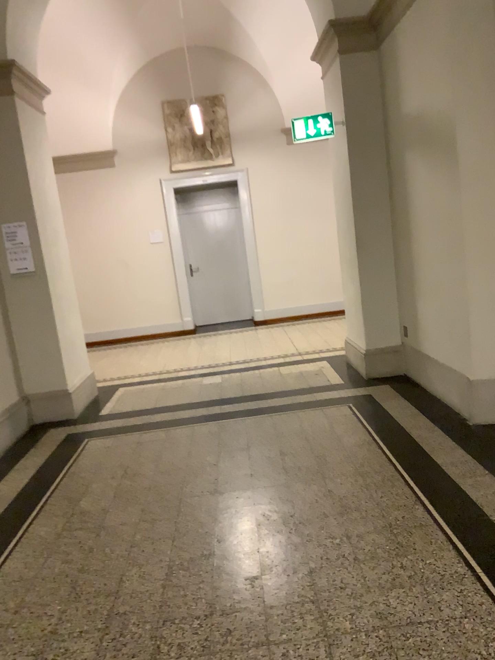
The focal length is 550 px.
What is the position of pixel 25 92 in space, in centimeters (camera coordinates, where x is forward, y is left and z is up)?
(468, 188, 196)

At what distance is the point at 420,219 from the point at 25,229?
3.24 meters

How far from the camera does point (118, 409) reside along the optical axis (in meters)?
4.77

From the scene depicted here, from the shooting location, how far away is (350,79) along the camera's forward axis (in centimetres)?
458

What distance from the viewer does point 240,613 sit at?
79.4 inches

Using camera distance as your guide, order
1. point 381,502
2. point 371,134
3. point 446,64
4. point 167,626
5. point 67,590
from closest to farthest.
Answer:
point 167,626 < point 67,590 < point 381,502 < point 446,64 < point 371,134

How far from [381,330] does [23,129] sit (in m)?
3.52

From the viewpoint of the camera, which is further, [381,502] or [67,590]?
[381,502]

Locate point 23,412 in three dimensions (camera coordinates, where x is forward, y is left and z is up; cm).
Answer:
(460, 187, -75)

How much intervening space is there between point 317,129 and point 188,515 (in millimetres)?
3487

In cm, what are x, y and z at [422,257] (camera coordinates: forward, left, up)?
(406, -130, 48)

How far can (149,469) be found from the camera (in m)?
3.44

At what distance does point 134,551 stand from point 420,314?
279cm

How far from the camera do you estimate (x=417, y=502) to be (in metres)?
2.62

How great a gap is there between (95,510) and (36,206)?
2.88m

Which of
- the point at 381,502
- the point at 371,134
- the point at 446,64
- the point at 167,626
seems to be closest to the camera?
the point at 167,626

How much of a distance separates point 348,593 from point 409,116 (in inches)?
126

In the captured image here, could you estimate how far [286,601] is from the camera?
6.74 ft

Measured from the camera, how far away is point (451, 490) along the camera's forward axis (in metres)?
2.69

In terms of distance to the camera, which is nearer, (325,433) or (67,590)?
(67,590)

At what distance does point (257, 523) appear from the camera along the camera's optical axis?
2.62 m

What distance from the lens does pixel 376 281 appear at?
483cm

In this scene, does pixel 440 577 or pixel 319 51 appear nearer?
pixel 440 577
